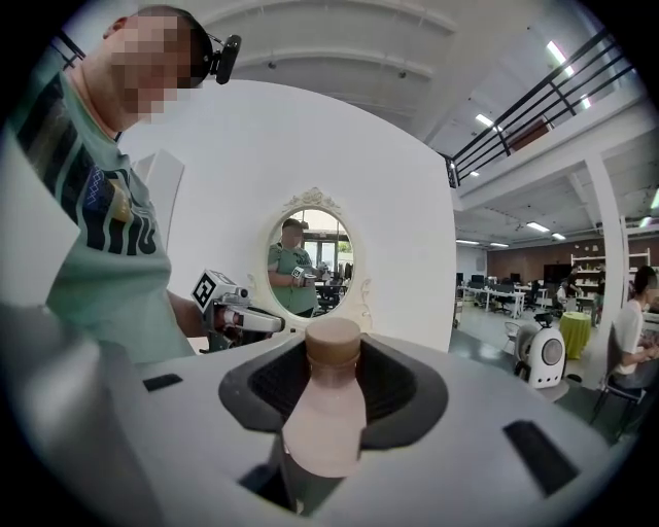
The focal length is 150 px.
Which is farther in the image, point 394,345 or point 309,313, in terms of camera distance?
point 309,313

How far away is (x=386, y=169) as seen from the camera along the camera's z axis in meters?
0.822

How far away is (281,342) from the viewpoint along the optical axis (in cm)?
9.0

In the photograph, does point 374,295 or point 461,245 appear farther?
point 461,245

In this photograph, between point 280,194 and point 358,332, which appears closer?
point 358,332

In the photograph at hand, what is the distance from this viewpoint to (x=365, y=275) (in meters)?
0.769

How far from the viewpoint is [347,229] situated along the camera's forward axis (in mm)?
772

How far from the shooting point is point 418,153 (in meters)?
0.855

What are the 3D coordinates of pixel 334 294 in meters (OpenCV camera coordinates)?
(0.011, 0.183, 0.800)

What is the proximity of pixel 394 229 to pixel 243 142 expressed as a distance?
3.505 feet

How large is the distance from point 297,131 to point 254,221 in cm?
62.5

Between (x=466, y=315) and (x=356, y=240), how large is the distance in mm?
4953

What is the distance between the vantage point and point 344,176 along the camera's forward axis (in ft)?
2.611

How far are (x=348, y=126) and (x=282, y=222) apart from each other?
76.2 cm

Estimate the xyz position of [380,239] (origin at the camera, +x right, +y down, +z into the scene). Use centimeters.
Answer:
(25.8, -11.1, 80.2)

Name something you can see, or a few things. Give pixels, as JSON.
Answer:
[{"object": "small bottle", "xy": [322, 414]}]

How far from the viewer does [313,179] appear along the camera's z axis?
0.780 m

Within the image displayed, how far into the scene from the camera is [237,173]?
755 millimetres
